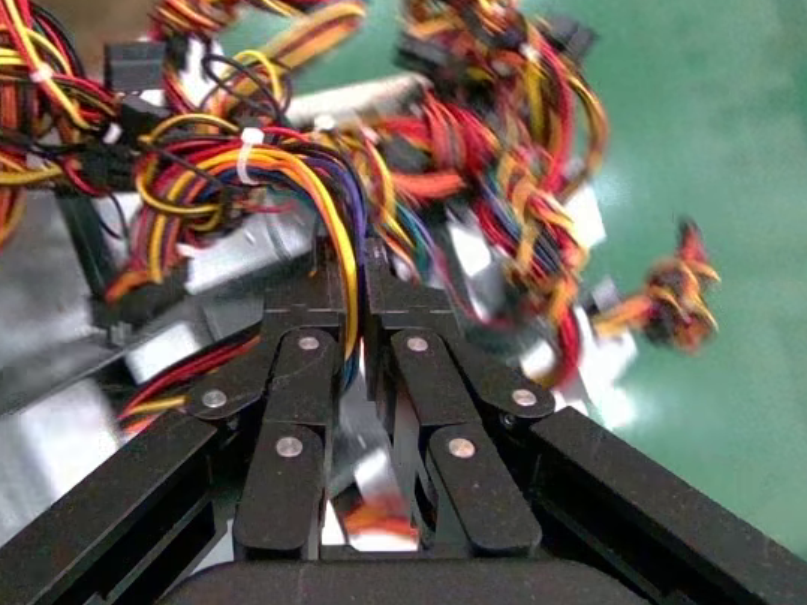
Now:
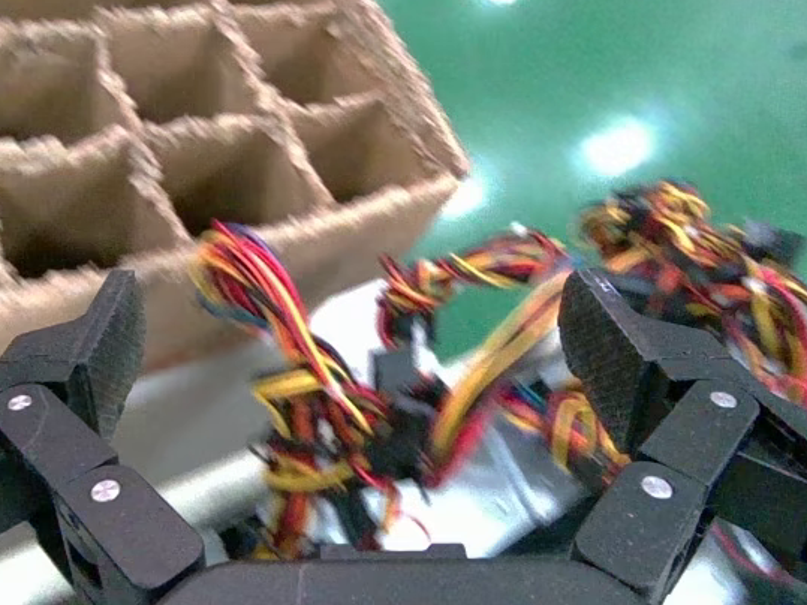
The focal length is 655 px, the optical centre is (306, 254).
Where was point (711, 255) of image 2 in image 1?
[502, 21]
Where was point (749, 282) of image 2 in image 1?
[526, 49]
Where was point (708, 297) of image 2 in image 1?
[489, 63]
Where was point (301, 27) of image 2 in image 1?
out of view
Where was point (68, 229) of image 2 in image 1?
out of view
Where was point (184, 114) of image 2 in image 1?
out of view
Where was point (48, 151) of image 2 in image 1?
out of view
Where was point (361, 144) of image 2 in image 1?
out of view
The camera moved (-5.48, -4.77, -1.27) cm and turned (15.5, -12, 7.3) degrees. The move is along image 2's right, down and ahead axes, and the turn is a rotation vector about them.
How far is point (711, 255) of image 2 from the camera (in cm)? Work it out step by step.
Same point in image 1: (502, 21)
Lens distortion: small
Without the rotation = (502, 21) rotated by (-15.5, 12, -7.3) degrees = (624, 165)
Disparity in y = 165 - 255 = -90 px
Pixels from centre = 165 - 254 = -89 px
Depth = (focal length * move down - pixels from centre * move ahead) / disparity = (655 * (-4.77) - (-89) * (-1.27)) / (-90) = (-3124.35 - 113.03) / (-90) = -3237.38 / (-90) = 36.0 cm
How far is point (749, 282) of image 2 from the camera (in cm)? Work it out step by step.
Same point in image 1: (526, 49)
Lens distortion: small
Without the rotation = (526, 49) rotated by (-15.5, 12, -7.3) degrees = (657, 187)
Disparity in y = 187 - 282 = -95 px
Pixels from centre = 187 - 254 = -67 px
Depth = (focal length * move down - pixels from centre * move ahead) / disparity = (655 * (-4.77) - (-67) * (-1.27)) / (-95) = (-3124.35 - 85.09) / (-95) = -3209.44 / (-95) = 33.8 cm
